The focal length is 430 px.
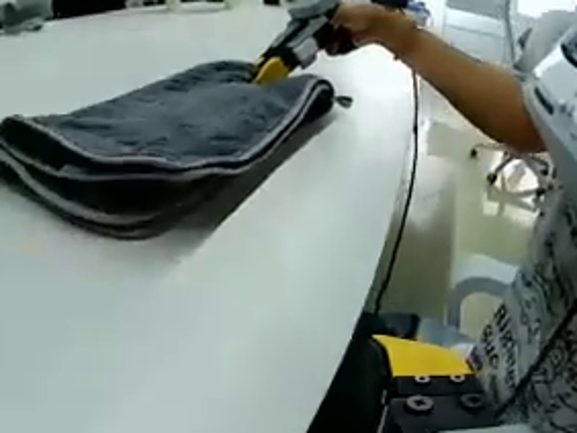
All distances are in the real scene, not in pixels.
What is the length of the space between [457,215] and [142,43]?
1.81m

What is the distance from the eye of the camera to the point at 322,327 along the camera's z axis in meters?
0.22

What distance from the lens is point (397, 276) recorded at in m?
1.66

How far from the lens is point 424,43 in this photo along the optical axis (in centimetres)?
52.4

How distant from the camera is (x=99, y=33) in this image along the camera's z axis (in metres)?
0.93

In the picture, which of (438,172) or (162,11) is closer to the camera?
(162,11)

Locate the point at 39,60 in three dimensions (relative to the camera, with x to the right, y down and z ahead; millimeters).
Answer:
(-437, -279, 643)

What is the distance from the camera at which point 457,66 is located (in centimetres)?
51.0

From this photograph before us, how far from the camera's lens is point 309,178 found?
35.8cm

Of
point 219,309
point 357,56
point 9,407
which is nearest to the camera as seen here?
point 9,407

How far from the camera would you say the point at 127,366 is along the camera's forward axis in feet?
0.57

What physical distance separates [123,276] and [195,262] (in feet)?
0.14

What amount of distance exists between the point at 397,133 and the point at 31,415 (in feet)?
1.47

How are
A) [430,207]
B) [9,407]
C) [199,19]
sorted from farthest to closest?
[430,207]
[199,19]
[9,407]

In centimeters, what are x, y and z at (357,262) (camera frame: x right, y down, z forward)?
(4.4, 2.9, 26.8)

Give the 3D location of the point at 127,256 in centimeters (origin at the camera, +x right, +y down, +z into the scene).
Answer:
(-9.2, 2.5, 23.9)

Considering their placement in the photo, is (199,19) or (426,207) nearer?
(199,19)

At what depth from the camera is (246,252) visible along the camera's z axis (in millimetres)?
262

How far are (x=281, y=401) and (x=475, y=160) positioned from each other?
116.18 inches

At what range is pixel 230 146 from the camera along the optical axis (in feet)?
1.06

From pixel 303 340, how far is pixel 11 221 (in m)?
0.20

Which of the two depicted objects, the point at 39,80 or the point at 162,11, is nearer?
the point at 39,80

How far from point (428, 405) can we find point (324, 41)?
0.53 meters
